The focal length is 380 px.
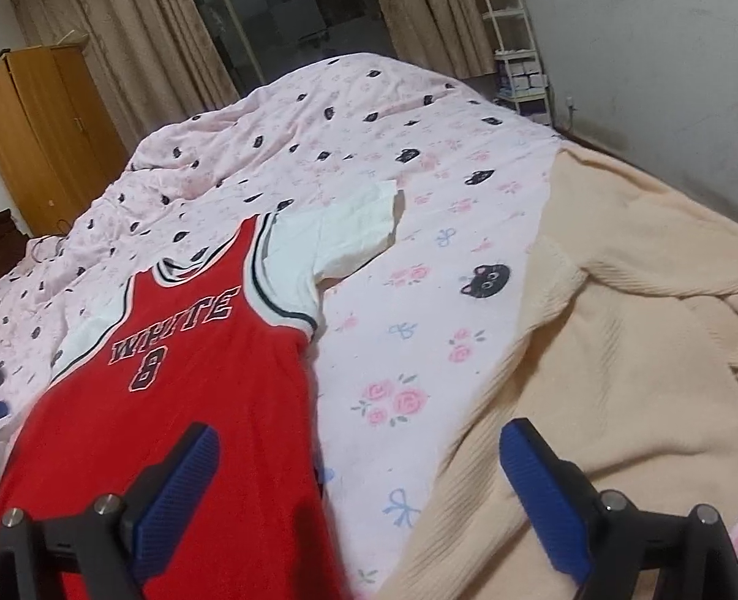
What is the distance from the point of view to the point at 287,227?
37.2 centimetres

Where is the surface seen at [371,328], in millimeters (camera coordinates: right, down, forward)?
(1, 17, 223)

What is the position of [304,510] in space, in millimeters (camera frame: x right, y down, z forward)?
(-26, 87, 137)

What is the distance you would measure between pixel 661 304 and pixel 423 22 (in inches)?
81.08

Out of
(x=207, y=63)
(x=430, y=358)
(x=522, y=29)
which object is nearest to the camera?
(x=430, y=358)

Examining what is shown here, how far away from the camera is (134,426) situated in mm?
221

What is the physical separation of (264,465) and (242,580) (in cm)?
5.8

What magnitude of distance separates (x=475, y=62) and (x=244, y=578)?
2.159m

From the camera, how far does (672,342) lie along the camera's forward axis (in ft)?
0.388

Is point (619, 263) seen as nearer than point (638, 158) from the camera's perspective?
Yes

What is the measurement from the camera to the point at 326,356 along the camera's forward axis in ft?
0.712

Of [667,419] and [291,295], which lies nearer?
[667,419]

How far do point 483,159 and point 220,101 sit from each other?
6.501 ft

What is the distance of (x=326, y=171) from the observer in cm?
51.9

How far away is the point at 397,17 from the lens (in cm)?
159.1

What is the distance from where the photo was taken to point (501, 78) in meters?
1.660

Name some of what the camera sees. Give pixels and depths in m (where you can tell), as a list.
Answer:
- jersey (174, 428)
- cream knitted sweater (634, 348): 0.129 m

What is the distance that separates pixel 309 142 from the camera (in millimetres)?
691
